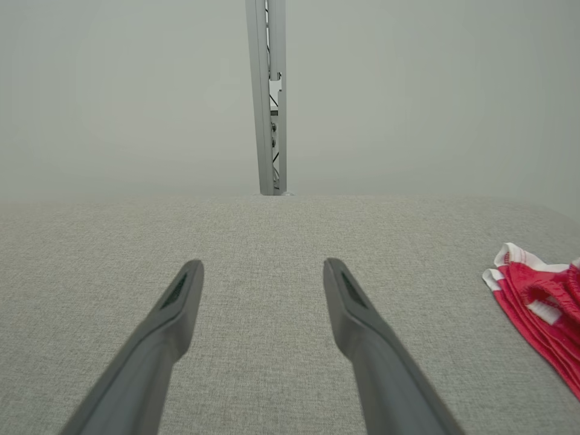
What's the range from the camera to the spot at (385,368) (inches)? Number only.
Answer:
2.7
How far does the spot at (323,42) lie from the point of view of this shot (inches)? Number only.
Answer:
23.8
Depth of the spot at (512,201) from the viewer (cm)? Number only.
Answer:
44.2
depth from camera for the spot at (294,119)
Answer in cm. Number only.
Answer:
67.5
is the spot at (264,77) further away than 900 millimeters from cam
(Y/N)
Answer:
N
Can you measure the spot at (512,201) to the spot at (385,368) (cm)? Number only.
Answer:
47.3
